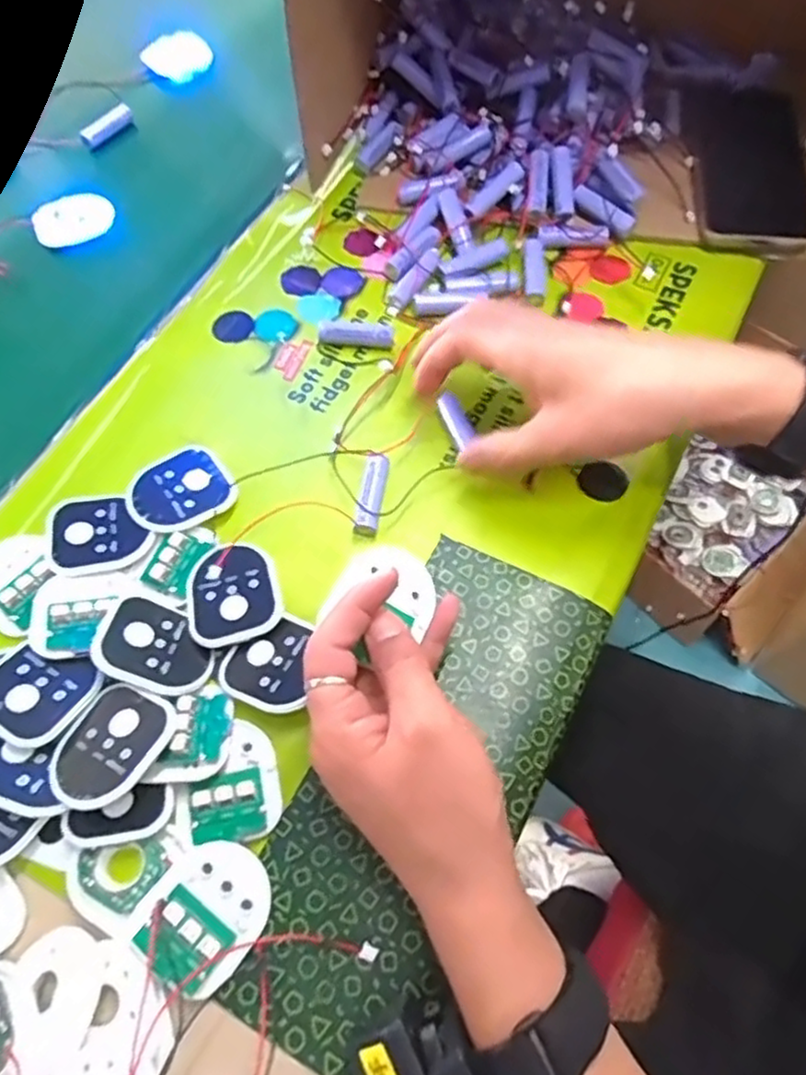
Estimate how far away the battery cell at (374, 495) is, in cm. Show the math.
Endpoints: (379, 453), (363, 535)
Physical size ≈ 4.8 cm
Size in the image = √((379 − 363)² + (535 − 453)²) = 84 px
Focal length ≈ 700 px
Distance from the camera = focal length × physical size ÷ size in the image = 700 × 4.8 ÷ 84 = 40.0 cm
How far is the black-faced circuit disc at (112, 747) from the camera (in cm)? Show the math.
Endpoints: (155, 695), (65, 808)
Physical size ≈ 6.7 cm
Size in the image = √((155 − 65)² + (808 − 695)²) = 144 px
Distance from the camera = focal length × physical size ÷ size in the image = 700 × 6.7 ÷ 144 = 32.6 cm
